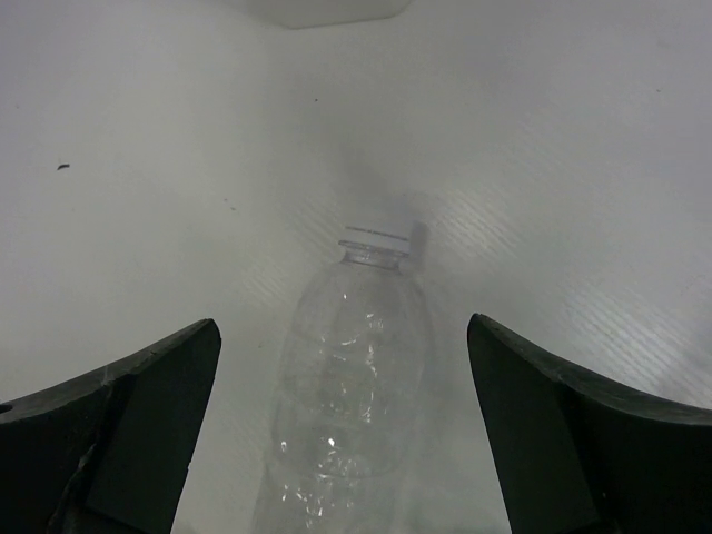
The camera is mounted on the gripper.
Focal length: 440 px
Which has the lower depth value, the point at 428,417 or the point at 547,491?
the point at 547,491

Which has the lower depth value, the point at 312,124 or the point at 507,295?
the point at 507,295

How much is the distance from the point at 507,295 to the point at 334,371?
about 3.9 inches

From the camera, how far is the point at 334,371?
about 9.4 inches

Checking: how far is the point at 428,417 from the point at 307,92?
about 7.5 inches

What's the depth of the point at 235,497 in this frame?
about 10.0 inches

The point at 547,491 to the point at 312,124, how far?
about 8.5 inches

